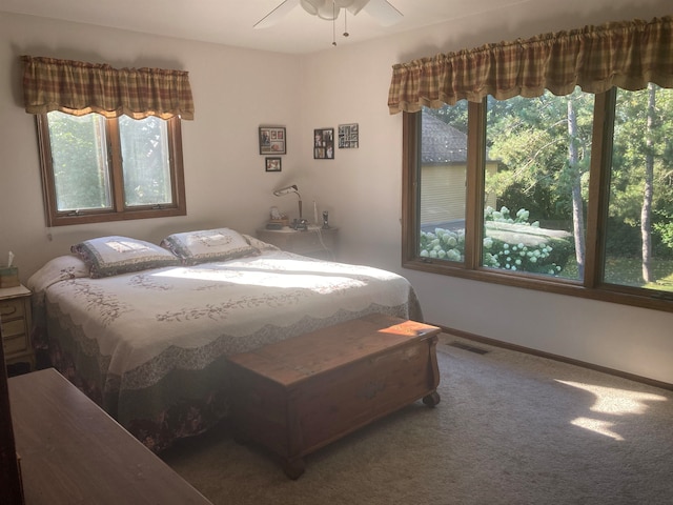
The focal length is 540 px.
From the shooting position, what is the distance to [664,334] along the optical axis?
3223 mm

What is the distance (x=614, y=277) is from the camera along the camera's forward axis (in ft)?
11.4

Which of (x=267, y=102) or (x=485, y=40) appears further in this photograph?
(x=267, y=102)

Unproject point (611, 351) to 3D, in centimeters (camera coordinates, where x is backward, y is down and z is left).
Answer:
(-346, 63, -175)

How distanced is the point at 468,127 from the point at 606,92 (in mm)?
1004

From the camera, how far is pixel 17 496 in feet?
2.50

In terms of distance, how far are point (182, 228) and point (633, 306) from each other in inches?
134

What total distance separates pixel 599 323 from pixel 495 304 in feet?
2.45

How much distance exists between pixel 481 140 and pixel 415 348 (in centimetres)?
183

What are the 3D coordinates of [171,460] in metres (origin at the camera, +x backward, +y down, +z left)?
(-2.58, 0.99, 0.78)

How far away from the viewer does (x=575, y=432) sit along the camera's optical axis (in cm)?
277

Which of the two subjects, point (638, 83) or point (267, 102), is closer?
point (638, 83)

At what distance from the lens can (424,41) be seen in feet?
13.7

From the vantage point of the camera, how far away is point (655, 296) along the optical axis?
3.26m

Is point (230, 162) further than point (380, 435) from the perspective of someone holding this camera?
Yes

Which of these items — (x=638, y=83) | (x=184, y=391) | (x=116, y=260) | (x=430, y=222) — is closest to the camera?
(x=184, y=391)

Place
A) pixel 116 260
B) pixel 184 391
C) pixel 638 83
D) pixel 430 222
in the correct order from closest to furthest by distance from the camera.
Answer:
1. pixel 184 391
2. pixel 638 83
3. pixel 116 260
4. pixel 430 222

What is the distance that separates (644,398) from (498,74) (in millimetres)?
2197

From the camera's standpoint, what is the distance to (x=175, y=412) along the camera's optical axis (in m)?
2.56

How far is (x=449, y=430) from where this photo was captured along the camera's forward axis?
281cm

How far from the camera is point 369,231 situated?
193 inches

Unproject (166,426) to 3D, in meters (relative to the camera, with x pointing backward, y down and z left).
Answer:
(-2.53, 0.81, 0.79)

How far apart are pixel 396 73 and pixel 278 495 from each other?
3.19 m
